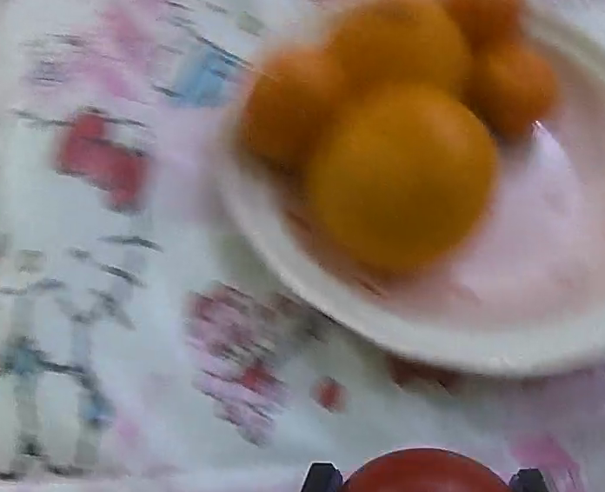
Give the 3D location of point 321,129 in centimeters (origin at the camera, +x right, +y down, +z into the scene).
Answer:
(0.6, -4.1, 18.9)

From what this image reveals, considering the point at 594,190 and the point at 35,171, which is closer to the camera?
the point at 35,171

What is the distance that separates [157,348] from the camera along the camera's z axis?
180 millimetres

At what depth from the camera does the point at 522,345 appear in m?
0.182

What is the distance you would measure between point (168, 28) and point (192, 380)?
0.177m

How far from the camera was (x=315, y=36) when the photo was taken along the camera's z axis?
0.236 meters

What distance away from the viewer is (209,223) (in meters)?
0.206

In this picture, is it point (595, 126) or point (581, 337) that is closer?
point (581, 337)

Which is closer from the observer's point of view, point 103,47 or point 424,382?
point 424,382

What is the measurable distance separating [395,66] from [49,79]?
0.152 meters

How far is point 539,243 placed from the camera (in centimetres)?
21.5

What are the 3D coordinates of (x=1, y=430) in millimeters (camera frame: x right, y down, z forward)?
(-111, 58, 162)

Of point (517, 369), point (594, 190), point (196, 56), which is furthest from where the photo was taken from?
point (196, 56)

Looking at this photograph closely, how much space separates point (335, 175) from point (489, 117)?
3.34 inches

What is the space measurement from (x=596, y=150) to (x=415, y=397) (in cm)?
15.5

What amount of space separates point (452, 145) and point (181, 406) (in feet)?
0.413

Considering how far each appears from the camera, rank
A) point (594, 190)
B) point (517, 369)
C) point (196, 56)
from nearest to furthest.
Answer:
point (517, 369) < point (594, 190) < point (196, 56)

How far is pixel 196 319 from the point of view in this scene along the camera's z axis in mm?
188

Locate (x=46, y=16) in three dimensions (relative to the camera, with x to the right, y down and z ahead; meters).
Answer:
(-0.139, -0.124, 0.242)

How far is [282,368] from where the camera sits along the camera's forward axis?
7.29 inches

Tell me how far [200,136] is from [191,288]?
7.0cm

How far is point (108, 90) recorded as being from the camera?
0.734ft

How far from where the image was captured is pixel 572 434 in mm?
175
